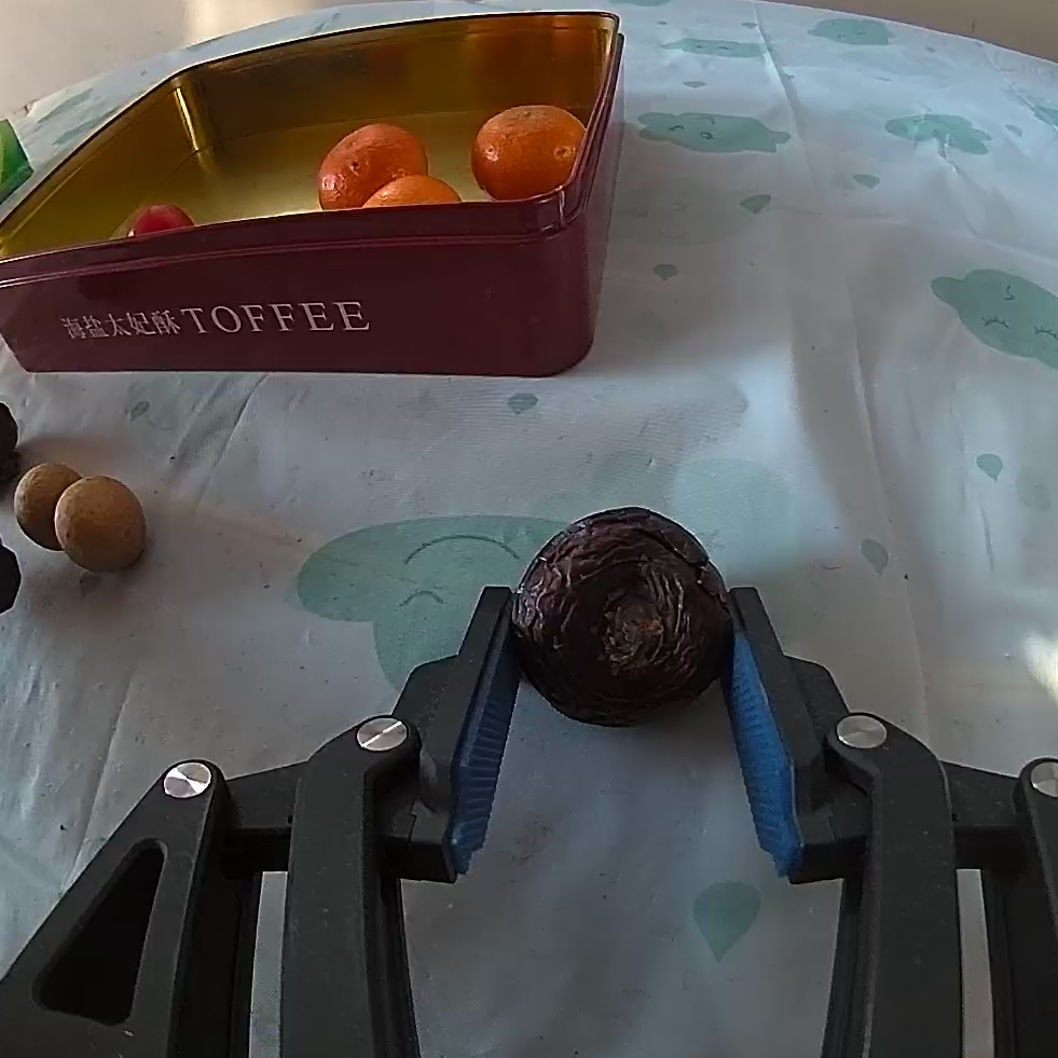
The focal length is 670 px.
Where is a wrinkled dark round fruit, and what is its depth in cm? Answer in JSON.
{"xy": [621, 629], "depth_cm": 10.3}
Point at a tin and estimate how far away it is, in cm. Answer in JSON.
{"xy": [319, 321], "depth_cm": 16.1}
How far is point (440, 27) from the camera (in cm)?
25.1
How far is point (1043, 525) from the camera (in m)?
0.14
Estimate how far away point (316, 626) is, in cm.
12.7
